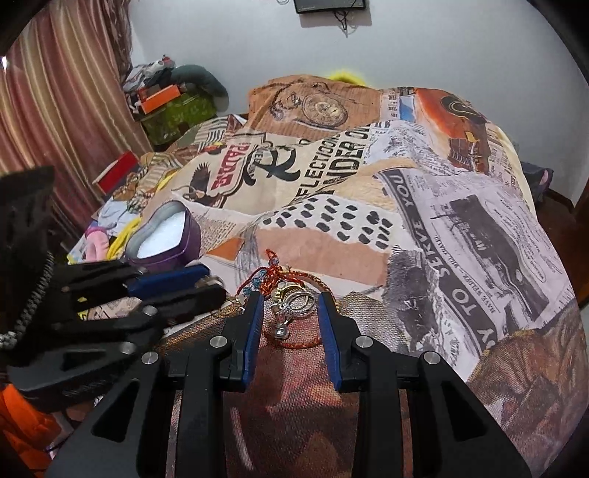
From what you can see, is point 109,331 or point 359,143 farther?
point 359,143

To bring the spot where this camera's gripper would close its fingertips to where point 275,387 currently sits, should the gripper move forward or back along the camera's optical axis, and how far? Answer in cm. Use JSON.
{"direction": "back", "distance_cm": 2.6}

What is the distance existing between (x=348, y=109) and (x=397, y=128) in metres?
0.279

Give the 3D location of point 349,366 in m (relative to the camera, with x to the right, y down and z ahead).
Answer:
(0.022, 0.043, 0.070)

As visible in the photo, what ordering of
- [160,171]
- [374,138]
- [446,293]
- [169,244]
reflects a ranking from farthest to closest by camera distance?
[160,171]
[374,138]
[169,244]
[446,293]

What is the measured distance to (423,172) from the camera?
23.6 cm

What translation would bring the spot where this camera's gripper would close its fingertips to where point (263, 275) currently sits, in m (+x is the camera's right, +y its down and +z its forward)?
(-0.019, -0.012, 0.043)

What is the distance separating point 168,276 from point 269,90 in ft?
2.078

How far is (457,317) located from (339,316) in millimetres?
102

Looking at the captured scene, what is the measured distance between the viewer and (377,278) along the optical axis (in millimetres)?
152

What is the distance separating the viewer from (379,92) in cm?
61.2

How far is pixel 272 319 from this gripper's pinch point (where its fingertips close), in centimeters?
2.3

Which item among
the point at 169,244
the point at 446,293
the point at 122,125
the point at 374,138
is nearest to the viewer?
the point at 446,293

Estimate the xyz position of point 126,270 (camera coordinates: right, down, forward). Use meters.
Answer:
(-0.113, 0.019, 0.130)

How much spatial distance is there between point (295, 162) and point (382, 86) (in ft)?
4.000

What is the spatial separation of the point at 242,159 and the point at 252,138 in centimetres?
21.2

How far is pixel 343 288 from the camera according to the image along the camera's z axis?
0.499 ft

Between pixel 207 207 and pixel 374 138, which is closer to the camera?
pixel 207 207

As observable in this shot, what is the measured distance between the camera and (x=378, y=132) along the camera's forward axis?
35.7 cm

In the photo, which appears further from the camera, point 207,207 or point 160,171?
point 160,171

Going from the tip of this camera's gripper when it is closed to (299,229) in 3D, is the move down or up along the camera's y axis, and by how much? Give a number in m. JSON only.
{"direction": "up", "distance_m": 0.048}

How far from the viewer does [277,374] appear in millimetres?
111

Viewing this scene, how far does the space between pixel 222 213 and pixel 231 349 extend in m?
0.245

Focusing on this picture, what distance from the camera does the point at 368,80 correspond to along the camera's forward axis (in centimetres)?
103.6

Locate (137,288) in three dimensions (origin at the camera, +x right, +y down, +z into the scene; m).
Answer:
(-0.096, 0.029, 0.121)

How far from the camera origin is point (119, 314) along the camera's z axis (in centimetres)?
20.0

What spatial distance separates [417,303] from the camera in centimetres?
13.7
